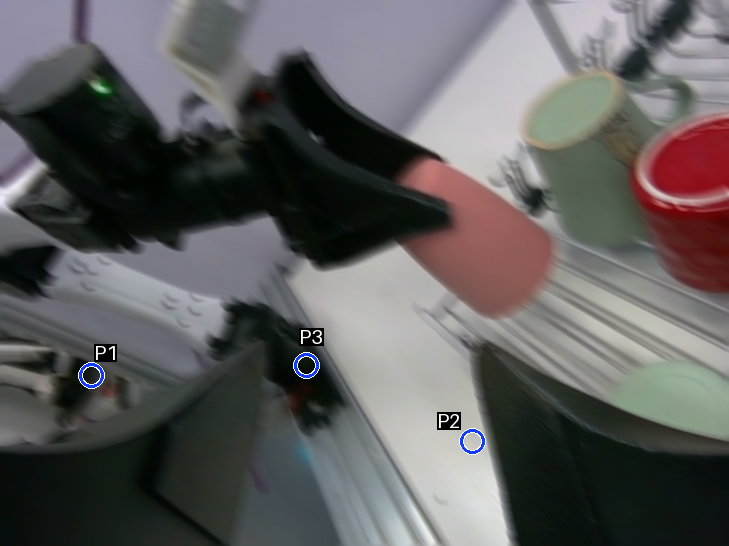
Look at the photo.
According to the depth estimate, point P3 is 612 mm from the camera.
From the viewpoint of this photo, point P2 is 417 mm away.
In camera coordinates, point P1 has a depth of 1480 mm.
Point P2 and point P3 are 270 mm apart.
